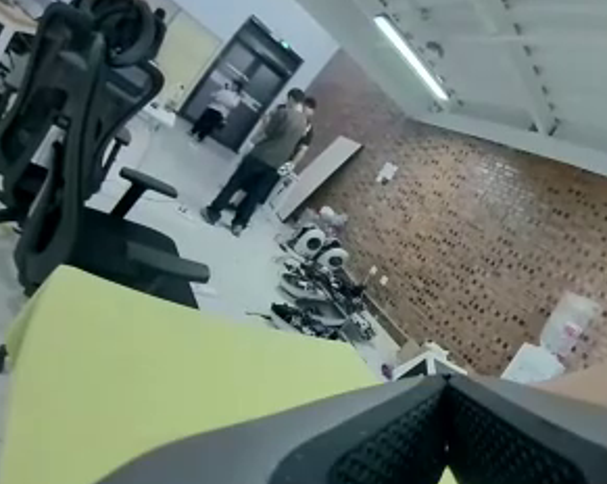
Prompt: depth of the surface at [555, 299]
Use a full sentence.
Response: Seen from the camera, the surface at [555, 299] lies at a depth of 1.963m.

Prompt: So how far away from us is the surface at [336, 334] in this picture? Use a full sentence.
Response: In this image, the depth of the surface at [336, 334] is roughly 2.350m.

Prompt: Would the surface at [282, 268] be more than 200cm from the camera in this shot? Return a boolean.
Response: True

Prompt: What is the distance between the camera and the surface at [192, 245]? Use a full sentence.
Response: Looking through the camera, the surface at [192, 245] is about 2.698m away.

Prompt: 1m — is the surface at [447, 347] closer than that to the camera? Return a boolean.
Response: False

